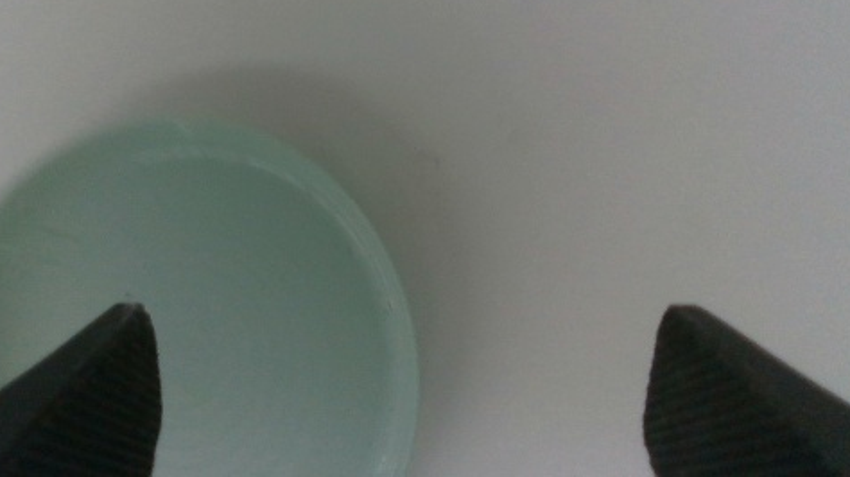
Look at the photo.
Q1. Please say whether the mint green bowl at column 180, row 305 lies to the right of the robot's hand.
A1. No

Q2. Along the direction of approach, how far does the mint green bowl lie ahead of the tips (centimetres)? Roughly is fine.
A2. 18cm

